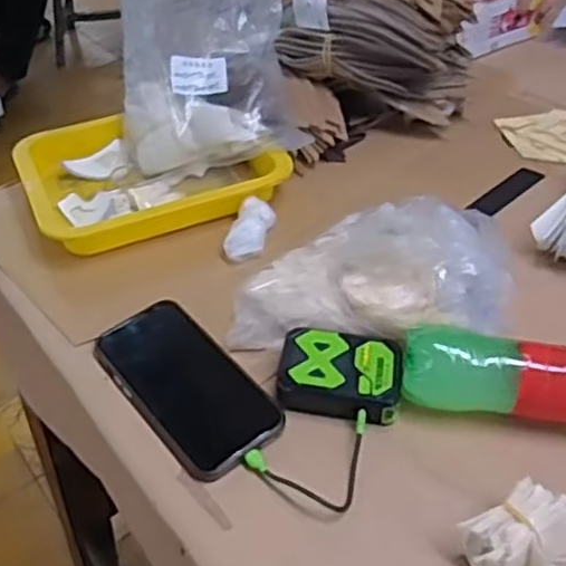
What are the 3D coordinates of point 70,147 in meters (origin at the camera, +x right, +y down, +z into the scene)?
(-0.230, -0.146, 0.786)

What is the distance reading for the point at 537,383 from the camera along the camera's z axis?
0.547m

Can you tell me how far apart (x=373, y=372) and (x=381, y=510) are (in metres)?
0.099

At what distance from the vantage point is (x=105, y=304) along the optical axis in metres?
0.662

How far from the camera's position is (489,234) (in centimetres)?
64.5

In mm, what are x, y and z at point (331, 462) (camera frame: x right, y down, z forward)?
(32, 123, 539)

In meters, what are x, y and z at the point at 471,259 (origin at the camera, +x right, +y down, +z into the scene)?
(0.149, -0.020, 0.614)

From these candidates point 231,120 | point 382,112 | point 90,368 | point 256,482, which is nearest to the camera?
point 256,482

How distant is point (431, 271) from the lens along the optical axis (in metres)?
0.604

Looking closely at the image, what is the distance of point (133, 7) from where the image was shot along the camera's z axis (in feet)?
2.567

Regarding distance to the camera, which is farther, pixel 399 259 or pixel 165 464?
pixel 399 259

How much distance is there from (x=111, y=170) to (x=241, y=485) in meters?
0.394

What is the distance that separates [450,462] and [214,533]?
170mm

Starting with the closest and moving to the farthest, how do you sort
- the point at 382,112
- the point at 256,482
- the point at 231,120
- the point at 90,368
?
the point at 256,482 → the point at 90,368 → the point at 231,120 → the point at 382,112

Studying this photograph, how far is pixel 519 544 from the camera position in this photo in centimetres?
47.1

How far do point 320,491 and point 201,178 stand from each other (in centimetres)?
37.0

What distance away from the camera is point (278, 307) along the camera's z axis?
628 millimetres

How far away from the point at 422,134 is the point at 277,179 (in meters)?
0.205

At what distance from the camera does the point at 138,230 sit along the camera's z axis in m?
0.715

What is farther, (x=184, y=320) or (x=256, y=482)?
(x=184, y=320)

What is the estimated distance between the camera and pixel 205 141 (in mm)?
750

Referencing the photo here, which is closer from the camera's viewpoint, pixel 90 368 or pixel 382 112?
pixel 90 368

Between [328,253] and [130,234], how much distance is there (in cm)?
19.3
